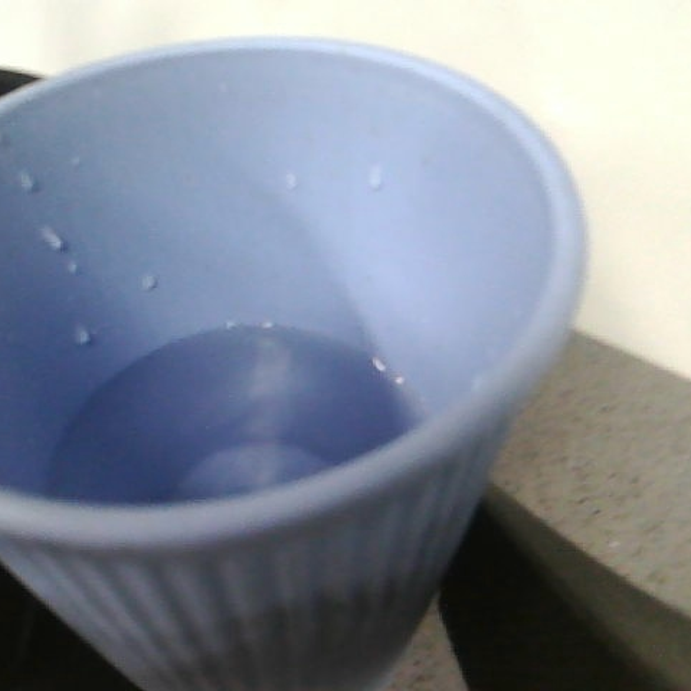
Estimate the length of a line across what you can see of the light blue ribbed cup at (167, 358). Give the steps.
Physical span ≈ 7.4 cm
Opposite edges: (44, 599), (330, 42)
Span in pixels = √((330 − 44)² + (599 − 42)²) = 626 px
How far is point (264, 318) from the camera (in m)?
0.130
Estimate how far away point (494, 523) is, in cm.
9.4
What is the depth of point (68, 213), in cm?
10.9
